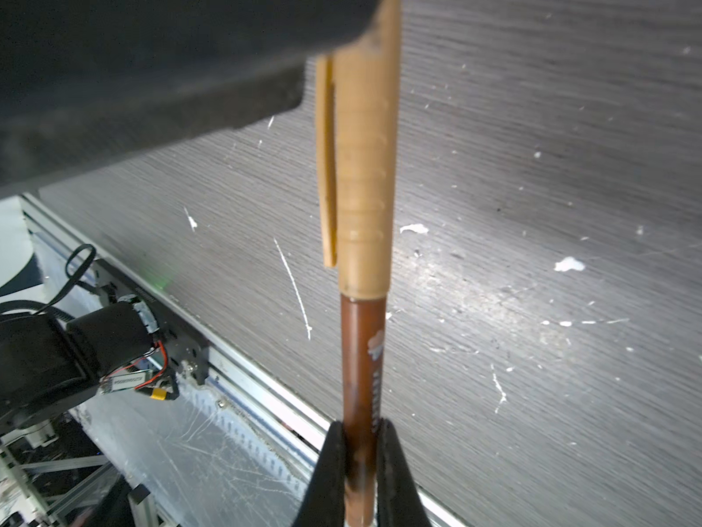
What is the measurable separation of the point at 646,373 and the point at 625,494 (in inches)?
2.78

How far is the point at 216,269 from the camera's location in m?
0.277

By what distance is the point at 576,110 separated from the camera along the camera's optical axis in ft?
0.379

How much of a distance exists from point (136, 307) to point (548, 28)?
412mm

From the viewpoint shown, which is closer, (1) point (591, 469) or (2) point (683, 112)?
(2) point (683, 112)

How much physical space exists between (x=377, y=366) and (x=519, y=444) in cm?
15.6

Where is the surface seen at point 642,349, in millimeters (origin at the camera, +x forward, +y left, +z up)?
(127, -132, -36)

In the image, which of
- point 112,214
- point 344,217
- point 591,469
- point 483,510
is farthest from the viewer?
point 112,214

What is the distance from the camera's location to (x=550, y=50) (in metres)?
0.115

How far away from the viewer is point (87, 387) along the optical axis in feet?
0.951

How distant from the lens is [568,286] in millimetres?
135

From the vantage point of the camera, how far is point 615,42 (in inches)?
4.11

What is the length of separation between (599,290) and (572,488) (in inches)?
4.54

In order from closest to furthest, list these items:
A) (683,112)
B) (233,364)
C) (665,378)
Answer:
(683,112) → (665,378) → (233,364)

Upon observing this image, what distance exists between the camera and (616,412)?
0.460ft

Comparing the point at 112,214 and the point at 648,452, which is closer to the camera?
the point at 648,452

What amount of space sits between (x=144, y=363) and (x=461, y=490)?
0.349 m

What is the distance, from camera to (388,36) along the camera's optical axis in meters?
0.054

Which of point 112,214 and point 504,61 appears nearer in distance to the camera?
point 504,61

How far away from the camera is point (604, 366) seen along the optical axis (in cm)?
13.7

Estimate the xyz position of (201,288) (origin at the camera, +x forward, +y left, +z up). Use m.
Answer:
(0.300, 0.146, -0.023)

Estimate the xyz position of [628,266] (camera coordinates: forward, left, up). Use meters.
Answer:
(0.121, -0.119, -0.001)

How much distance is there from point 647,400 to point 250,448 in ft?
1.167
